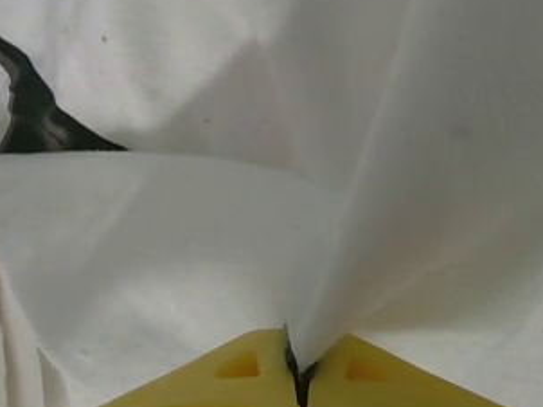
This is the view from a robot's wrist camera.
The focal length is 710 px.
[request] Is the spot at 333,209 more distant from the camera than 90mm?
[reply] Yes.
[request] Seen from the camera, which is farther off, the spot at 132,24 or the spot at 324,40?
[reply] The spot at 132,24.
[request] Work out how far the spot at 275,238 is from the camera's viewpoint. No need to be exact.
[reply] 178mm.
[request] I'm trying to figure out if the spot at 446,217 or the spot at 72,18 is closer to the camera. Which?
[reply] The spot at 446,217.
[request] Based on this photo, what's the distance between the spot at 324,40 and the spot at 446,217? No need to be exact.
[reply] 50mm.
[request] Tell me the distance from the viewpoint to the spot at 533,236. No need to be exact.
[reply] 146mm.
